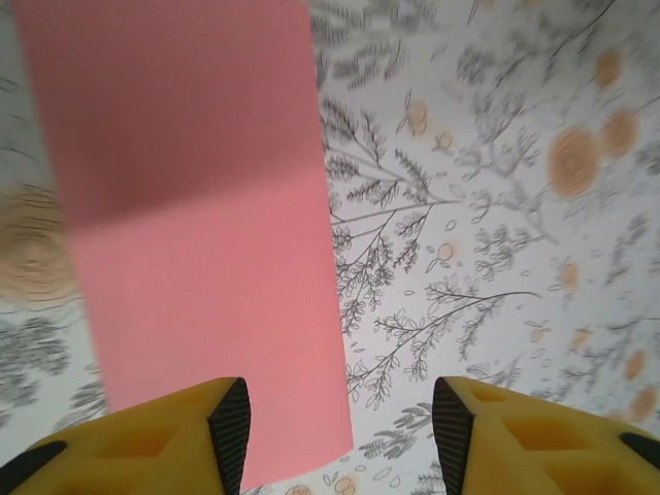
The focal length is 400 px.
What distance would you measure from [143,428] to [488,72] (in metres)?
0.204

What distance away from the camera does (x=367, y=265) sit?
0.621 ft

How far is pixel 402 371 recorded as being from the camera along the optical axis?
20.7 cm

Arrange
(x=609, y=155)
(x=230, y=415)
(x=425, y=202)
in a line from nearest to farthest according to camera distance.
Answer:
(x=230, y=415) < (x=425, y=202) < (x=609, y=155)

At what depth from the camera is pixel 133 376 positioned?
0.158 meters

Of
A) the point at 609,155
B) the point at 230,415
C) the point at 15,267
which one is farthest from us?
the point at 609,155

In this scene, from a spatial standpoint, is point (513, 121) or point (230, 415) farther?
point (513, 121)

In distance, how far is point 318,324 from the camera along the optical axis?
185mm

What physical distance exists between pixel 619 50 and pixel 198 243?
25.1 centimetres

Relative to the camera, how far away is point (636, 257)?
0.263 metres

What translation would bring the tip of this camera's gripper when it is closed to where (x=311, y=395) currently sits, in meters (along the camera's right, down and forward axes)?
(-0.012, 0.035, 0.096)

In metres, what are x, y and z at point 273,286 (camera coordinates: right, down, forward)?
(-0.026, 0.016, 0.174)

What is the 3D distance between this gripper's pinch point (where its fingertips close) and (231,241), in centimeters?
9.0

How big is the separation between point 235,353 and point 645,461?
0.145m

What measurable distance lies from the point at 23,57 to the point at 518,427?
6.80 inches

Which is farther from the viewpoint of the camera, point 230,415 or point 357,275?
point 357,275

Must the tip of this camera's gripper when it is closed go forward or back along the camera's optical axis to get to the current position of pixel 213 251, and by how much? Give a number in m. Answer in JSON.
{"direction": "forward", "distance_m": 0.068}

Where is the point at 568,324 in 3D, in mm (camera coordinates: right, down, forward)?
(147, 48, 249)

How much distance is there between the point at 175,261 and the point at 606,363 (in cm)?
28.2

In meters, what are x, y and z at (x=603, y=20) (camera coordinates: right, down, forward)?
(0.148, -0.125, 0.217)

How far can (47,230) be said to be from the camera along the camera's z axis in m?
0.140

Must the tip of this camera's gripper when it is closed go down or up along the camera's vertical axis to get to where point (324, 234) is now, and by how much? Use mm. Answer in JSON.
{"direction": "up", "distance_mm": 40}

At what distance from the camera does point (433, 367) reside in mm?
215

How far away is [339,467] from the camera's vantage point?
0.203 metres

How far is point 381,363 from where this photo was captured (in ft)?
0.661

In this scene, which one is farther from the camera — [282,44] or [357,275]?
[357,275]

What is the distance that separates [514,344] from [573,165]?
109 mm
